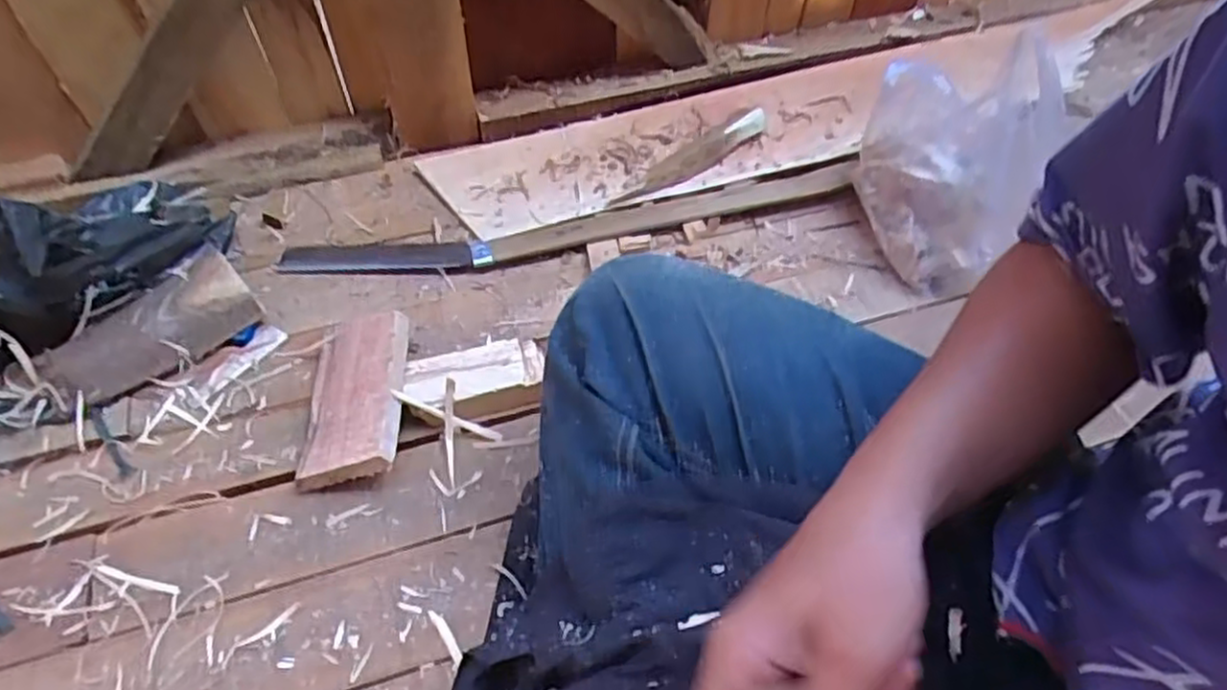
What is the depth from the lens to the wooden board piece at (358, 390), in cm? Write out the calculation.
Opposite edges: (376, 313), (342, 482)
Actual size parallel to the image plane ≈ 14.1 cm
Apparent size = √((376 − 342)² + (482 − 313)²) = 172 px
Focal length ≈ 770 px
Depth = focal length × actual size / apparent size = 770 × 14.1 / 172 = 63.1 cm
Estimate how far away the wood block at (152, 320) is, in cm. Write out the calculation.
Opposite edges: (63, 392), (240, 275)
Actual size parallel to the image plane ≈ 18.7 cm
Apparent size = √((240 − 63)² + (392 − 275)²) = 212 px
Depth = focal length × actual size / apparent size = 770 × 18.7 / 212 = 67.9 cm
